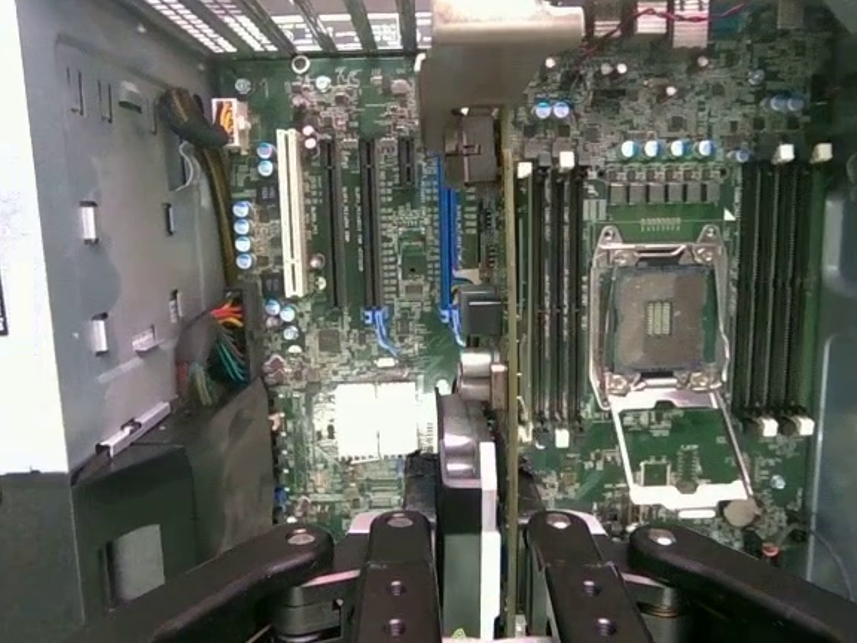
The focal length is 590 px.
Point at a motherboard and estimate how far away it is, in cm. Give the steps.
Pixel: (668, 185)
Opposite edges: (261, 320), (817, 267)
Span in the image = √((817 − 261)² + (320 − 267)²) = 559 px
Physical span ≈ 30.6 cm
Distance = focal length × physical span / span in the image = 590 × 30.6 / 559 = 32.3 cm
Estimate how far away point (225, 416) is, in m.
0.252
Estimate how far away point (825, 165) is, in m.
0.310
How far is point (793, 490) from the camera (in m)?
0.340
